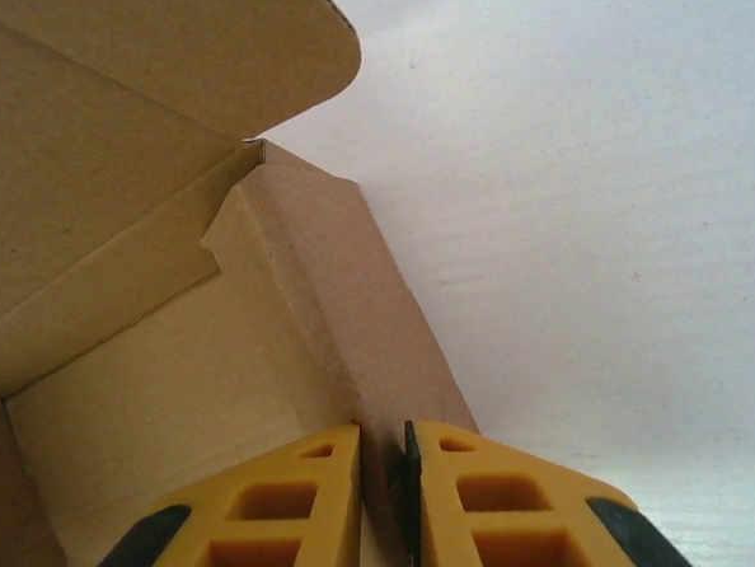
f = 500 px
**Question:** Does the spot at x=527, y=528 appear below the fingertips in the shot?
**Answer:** yes

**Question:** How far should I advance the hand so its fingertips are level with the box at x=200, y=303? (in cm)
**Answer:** 5.2 centimeters

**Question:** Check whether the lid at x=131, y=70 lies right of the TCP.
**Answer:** no

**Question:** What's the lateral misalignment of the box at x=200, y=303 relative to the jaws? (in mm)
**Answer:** left by 55 millimeters

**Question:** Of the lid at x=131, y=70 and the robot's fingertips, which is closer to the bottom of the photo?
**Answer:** the robot's fingertips

